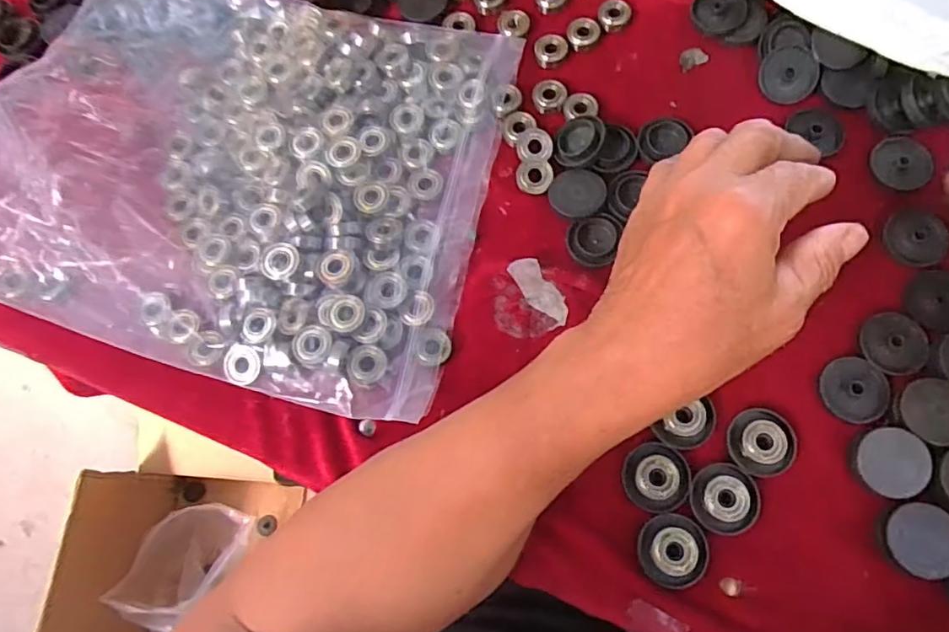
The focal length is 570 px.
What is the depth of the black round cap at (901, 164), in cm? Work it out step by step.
Edges: (868, 165), (935, 165)
Actual span ≈ 3.9 cm
Span in the image = 935 - 868 = 67 px
Depth = focal length * actual span / span in the image = 570 * 3.9 / 67 = 33.2 cm
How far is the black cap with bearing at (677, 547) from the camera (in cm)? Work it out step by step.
Edges: (672, 513), (672, 590)
Actual span ≈ 3.8 cm
Span in the image = 590 - 513 = 77 px
Depth = focal length * actual span / span in the image = 570 * 3.8 / 77 = 28.1 cm
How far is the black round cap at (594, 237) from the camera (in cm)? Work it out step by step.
Edges: (566, 236), (621, 236)
Actual span ≈ 3.2 cm
Span in the image = 621 - 566 = 55 px
Depth = focal length * actual span / span in the image = 570 * 3.2 / 55 = 33.2 cm
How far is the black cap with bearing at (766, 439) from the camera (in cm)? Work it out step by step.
Edges: (727, 442), (796, 442)
Actual span ≈ 3.5 cm
Span in the image = 796 - 727 = 69 px
Depth = focal length * actual span / span in the image = 570 * 3.5 / 69 = 28.9 cm
